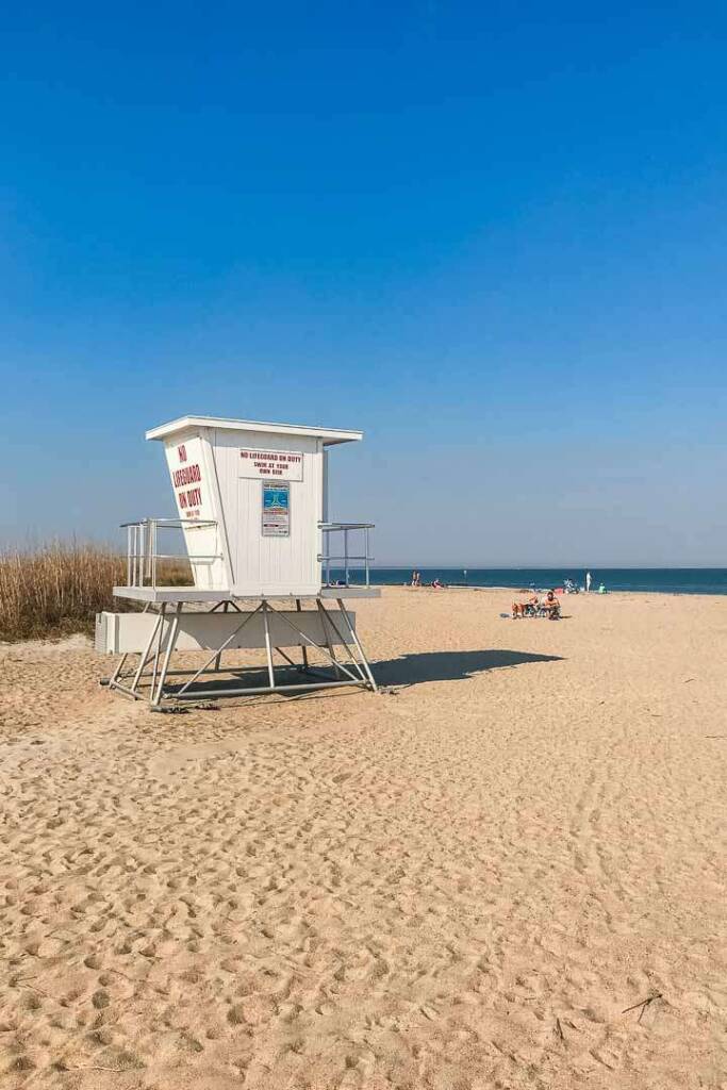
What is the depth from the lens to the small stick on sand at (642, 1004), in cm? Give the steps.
Edge pixels: (623, 1016), (660, 991)
Real size parallel to the image plane: about 25.6 cm
Apparent size = sqrt((660 - 623)^2 + (1016 - 991)^2) = 45 px
Focal length: about 880 px
Distance = focal length * real size / apparent size = 880 * 25.6 / 45 = 500.6 cm
